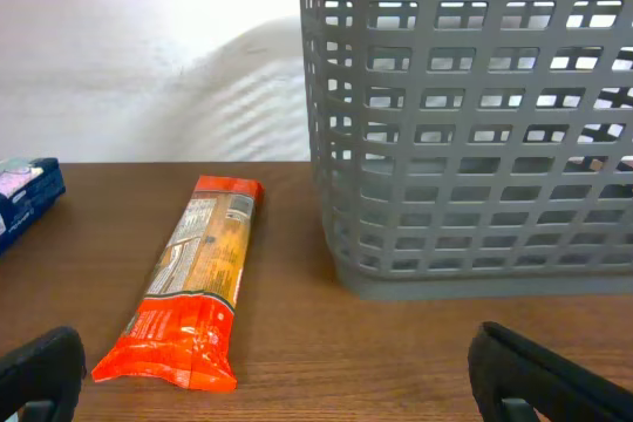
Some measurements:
the orange packet ahead of fingertips along the gripper's pointing direction:
125 millimeters.
the orange packet offset left or right of the fingertips:
Left: 78 millimeters.
